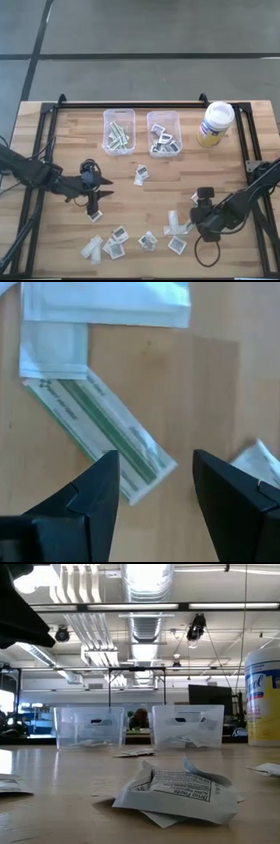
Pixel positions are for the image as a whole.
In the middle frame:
> Shift needed to aim at the green-striped strip at column 100, row 431, excluding any forward motion?
left by 1.2 in and up by 0.0 in
> Moving forward 1 in along where it's aimed, does the hand stay short of the white packet at column 104, row 303? Return a boolean.
true
> how far away is the green-striped strip at column 100, row 431 from the camera in this shot
5.5 in
> What left-right and up-down translation of the end effector aligns it with the white packet at column 104, row 303, leaving depth alone?
left by 1.1 in and up by 2.6 in
